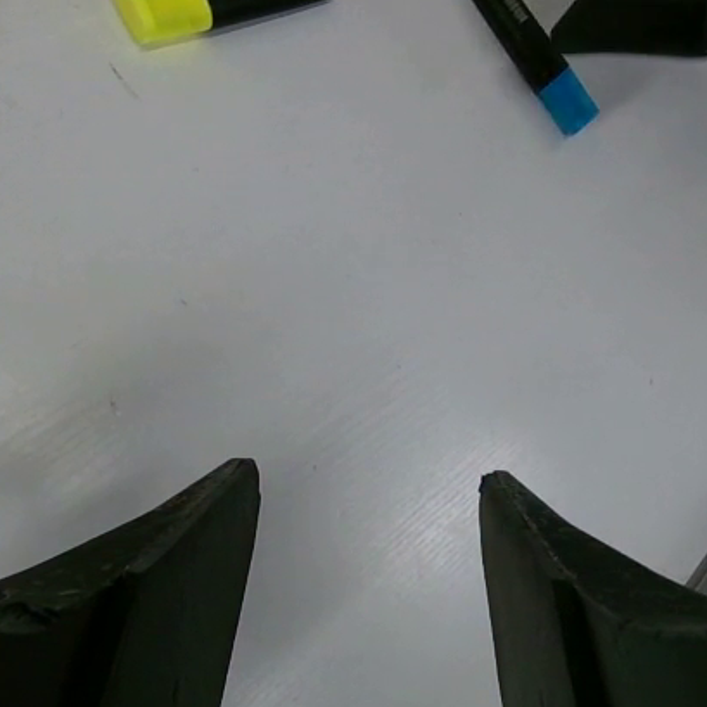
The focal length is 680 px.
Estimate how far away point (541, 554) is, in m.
0.094
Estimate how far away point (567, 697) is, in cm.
7.5
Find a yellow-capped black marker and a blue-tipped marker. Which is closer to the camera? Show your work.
Yellow-capped black marker: at (159, 14), depth ≈ 27.3 cm
Blue-tipped marker: at (505, 11), depth ≈ 37.5 cm
Compare the depths: 27.3 < 37.5
Answer: yellow-capped black marker
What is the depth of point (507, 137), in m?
0.379
